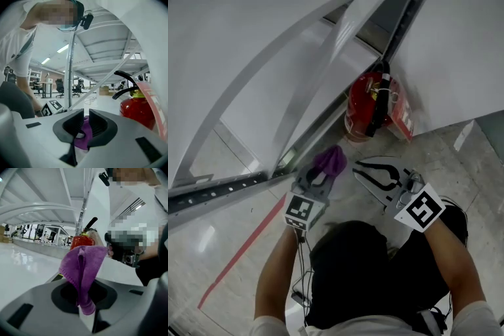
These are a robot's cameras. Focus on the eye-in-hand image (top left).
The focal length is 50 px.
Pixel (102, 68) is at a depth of 0.387 metres.
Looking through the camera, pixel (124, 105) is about 0.110 metres away.
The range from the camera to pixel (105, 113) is 0.078 metres.
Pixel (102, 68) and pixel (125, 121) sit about 0.400 metres from each other.
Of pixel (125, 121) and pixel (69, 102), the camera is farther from pixel (69, 102).
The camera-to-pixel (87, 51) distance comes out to 0.672 metres.
